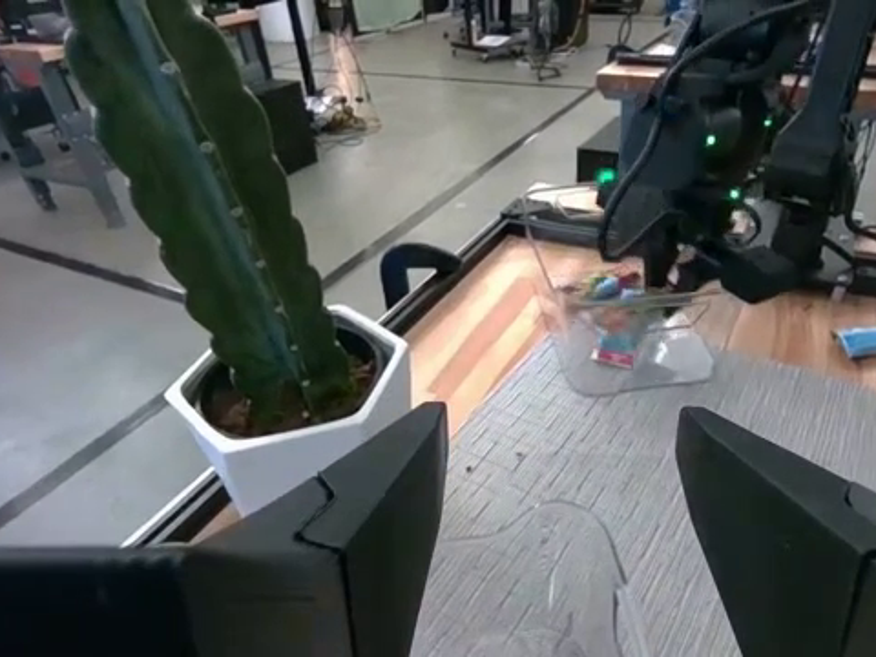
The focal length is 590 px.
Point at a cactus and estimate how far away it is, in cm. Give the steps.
Position in the image: (181, 125)
Opposite edges: (153, 232), (280, 167)
Size in the image = √((280 - 153)² + (232 - 167)²) = 143 px
Real size ≈ 6.6 cm
Depth = focal length · real size / size in the image = 590 · 6.6 / 143 = 27.2 cm
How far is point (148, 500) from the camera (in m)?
1.507
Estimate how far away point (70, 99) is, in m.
2.930
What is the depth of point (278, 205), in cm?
30.1
